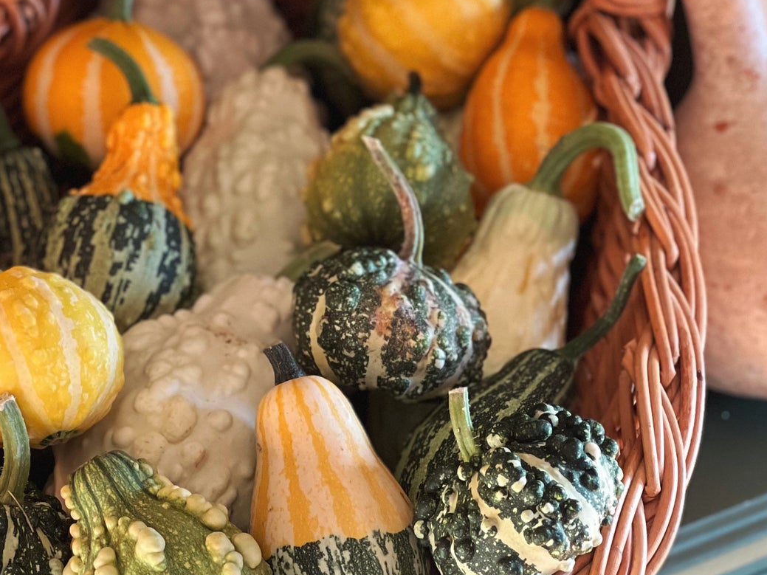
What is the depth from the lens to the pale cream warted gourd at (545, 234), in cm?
97.0
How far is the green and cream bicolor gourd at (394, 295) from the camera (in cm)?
85.5
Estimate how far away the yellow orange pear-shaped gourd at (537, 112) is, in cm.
106.9
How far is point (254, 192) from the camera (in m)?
1.055
